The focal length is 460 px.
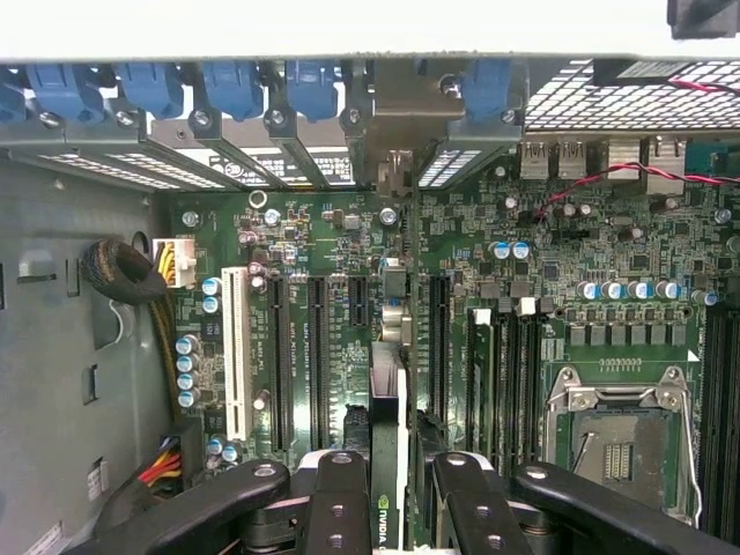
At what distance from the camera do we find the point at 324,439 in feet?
0.777

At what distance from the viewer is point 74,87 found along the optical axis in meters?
0.107

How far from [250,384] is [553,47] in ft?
0.665

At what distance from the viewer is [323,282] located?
0.760 feet

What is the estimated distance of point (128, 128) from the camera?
12.0 cm

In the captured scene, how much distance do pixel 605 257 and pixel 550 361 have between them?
0.197 ft

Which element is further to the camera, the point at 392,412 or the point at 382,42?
the point at 392,412

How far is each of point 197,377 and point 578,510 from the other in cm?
19.4

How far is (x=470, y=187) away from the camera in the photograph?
22.8 centimetres

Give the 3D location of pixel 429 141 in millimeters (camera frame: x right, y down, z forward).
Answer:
(18, -42, 135)

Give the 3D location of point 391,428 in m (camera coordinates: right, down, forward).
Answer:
(0.006, 0.042, 0.132)

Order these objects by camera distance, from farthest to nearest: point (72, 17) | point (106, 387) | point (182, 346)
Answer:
point (182, 346), point (106, 387), point (72, 17)

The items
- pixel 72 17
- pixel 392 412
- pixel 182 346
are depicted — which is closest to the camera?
pixel 72 17

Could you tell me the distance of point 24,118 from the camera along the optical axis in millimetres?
118

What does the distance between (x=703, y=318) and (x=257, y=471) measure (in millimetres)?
241

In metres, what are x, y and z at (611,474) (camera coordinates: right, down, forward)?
(0.128, 0.101, 0.238)

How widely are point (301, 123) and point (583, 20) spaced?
0.235 feet

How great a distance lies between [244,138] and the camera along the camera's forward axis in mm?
131

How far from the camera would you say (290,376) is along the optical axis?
235 millimetres

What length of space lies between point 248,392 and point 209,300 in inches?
1.98

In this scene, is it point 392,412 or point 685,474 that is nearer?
point 392,412

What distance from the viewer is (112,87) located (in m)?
0.117
